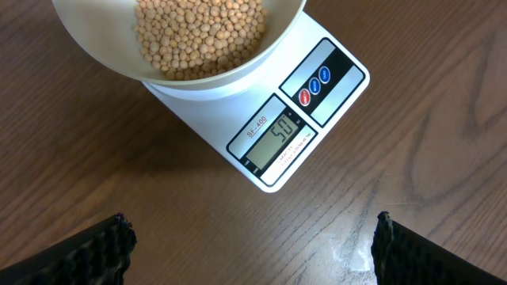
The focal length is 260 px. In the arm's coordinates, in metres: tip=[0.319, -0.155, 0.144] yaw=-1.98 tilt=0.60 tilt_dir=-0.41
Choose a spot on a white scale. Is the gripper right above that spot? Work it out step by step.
White scale: at (264, 126)
Going straight down, the gripper lands at: (254, 200)
Offset right in the image ≈ 0.008 m
Offset up in the image ≈ 0.069 m
Image right, in the arm's axes = (cos(yaw), sin(yaw)) = (cos(-1.98), sin(-1.98)) = (-0.398, -0.917)
Image up, in the arm's axes = (-sin(yaw), cos(yaw)) = (0.917, -0.398)
Move = offset right * image right + offset up * image up = 0.008 * (-0.398, -0.917) + 0.069 * (0.917, -0.398) = (0.060, -0.035) m
Goal = tip + move = (0.319, -0.155) + (0.060, -0.035) = (0.379, -0.190) m
Distance to move = sqrt(0.060^2 + (-0.035)^2) = 0.069 m
Lined up (within 0.02 m)? 0.069 >= 0.02, so no
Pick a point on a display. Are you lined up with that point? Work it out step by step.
Display: at (282, 131)
Going straight down, the gripper lands at: (254, 200)
Offset right in the image ≈ 0.025 m
Offset up in the image ≈ 0.065 m
Image right, in the arm's axes = (cos(yaw), sin(yaw)) = (cos(-1.98), sin(-1.98)) = (-0.398, -0.917)
Image up, in the arm's axes = (-sin(yaw), cos(yaw)) = (0.917, -0.398)
Move = offset right * image right + offset up * image up = 0.025 * (-0.398, -0.917) + 0.065 * (0.917, -0.398) = (0.050, -0.049) m
Goal = tip + move = (0.319, -0.155) + (0.050, -0.049) = (0.369, -0.204) m
Distance to move = sqrt(0.050^2 + (-0.049)^2) = 0.070 m
Lined up (within 0.02 m)? 0.070 >= 0.02, so no
